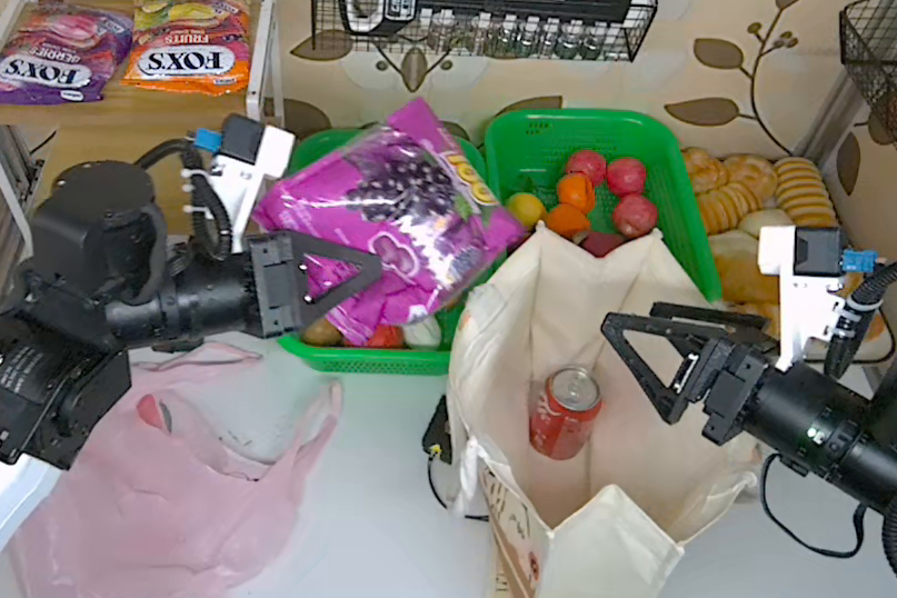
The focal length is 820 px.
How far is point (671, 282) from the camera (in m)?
0.76
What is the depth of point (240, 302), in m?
0.53
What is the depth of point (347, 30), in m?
0.89
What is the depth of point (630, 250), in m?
0.77
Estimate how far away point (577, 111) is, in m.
1.17
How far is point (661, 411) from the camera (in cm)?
50.9
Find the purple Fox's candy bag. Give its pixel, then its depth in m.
(46, 55), 0.844 m
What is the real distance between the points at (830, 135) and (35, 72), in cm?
105.7
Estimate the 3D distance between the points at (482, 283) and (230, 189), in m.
0.31
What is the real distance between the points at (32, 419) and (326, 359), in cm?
56.0
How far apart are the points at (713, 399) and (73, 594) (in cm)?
58.7
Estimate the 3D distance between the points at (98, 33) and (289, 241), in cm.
47.5
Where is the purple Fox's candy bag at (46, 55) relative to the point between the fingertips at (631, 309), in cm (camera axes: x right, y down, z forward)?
-51.9, -24.5, 25.8
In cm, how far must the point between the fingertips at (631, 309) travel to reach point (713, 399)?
8.1
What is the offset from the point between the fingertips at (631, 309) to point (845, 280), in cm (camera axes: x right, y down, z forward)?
10.7, -2.3, -7.7
